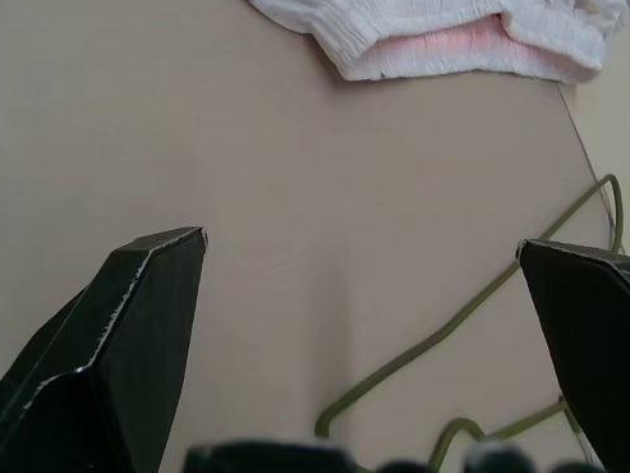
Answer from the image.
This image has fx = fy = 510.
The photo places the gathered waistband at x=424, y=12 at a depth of 22.5 cm.
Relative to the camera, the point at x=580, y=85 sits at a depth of 33.9 cm.
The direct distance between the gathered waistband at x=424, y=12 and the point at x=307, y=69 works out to 6.5 cm.
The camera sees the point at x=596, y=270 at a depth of 7.3 cm.
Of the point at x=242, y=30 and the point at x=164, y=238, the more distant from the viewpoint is the point at x=242, y=30.
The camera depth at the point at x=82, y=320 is 6.3 cm.
